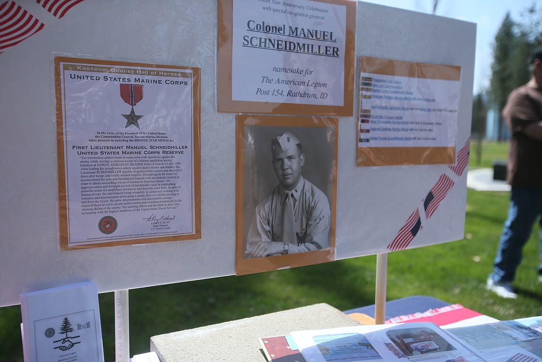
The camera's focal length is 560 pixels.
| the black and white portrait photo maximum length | 262 millimetres. |
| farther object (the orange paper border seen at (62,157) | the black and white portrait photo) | The black and white portrait photo. |
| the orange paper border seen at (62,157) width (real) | 218 millimetres. |
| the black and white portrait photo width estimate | 174 millimetres. |
